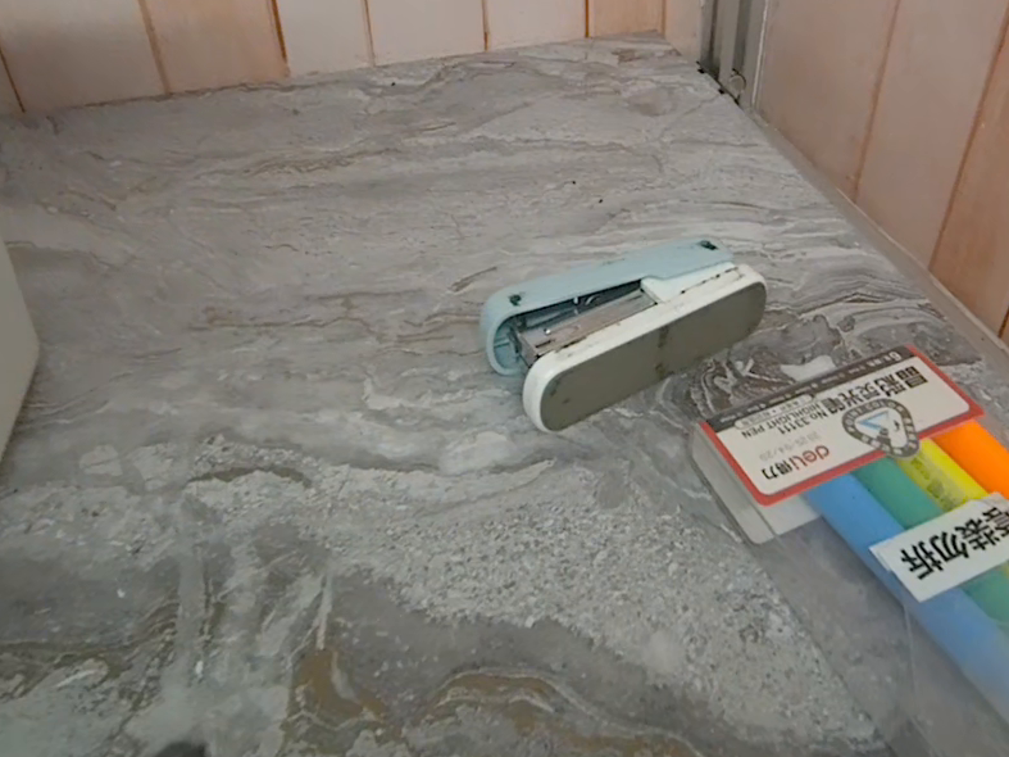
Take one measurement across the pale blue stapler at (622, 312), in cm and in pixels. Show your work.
Physical size ≈ 4.6 cm
Edges: (599, 264), (655, 381)
Size in pixels = sqrt((655 - 599)^2 + (381 - 264)^2) = 130 px
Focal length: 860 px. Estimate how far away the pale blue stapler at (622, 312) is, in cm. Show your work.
Depth = focal length * physical size / size in pixels = 860 * 4.6 / 130 = 30.4 cm
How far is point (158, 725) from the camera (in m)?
0.22
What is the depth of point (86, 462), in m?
0.28
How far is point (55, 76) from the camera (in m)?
0.46
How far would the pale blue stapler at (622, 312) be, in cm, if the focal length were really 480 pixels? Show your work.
Depth = focal length * physical size / size in pixels = 480 * 4.6 / 130 = 17.0 cm
